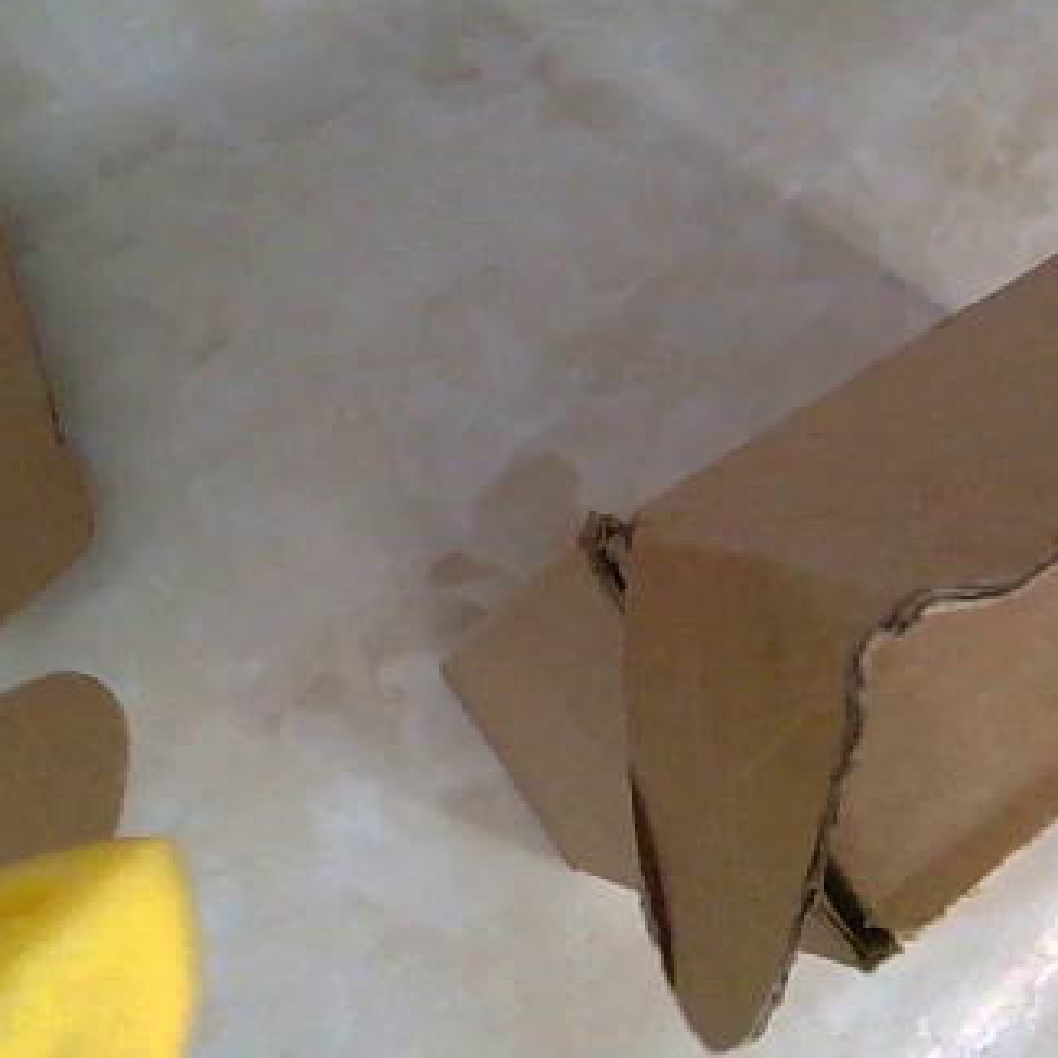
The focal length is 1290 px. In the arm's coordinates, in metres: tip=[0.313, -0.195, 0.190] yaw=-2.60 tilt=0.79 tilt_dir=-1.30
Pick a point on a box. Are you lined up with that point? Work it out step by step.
Box: at (805, 691)
Where the gripper would land if lowered straight down: (423, 858)
Offset right in the image: about 0.010 m
Offset up in the image: about 0.016 m
Image right, in the arm's axes = (cos(yaw), sin(yaw)) = (cos(-2.60), sin(-2.60)) = (-0.857, -0.516)
Image up, in the arm's axes = (-sin(yaw), cos(yaw)) = (0.516, -0.857)
Move = offset right * image right + offset up * image up = 0.010 * (-0.857, -0.516) + 0.016 * (0.516, -0.857) = (0.000, -0.019) m
Goal = tip + move = (0.313, -0.195) + (0.000, -0.019) = (0.313, -0.214) m
Length of the move = sqrt(0.000^2 + (-0.019)^2) = 0.019 m
Lined up (within 0.02 m)? 0.019 < 0.02, so yes
